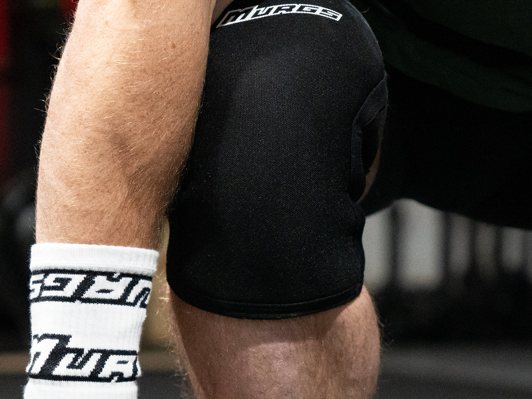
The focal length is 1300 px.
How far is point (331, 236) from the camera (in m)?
0.923
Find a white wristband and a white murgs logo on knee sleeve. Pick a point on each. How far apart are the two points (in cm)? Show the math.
White wristband: at (86, 323), depth ≈ 84.3 cm
White murgs logo on knee sleeve: at (275, 11), depth ≈ 94.0 cm
Offset in the image plane ≈ 25.6 cm
Depth offset = 94.0 − 84.3 = 9.7 cm
Straight-line distance = √(offset in the image plane² + depth offset²) = √(25.6² + 9.7²) = 27.4 cm
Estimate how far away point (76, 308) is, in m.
0.843
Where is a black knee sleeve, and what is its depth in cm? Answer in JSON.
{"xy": [278, 156], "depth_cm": 89.9}
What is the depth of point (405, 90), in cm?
115.3
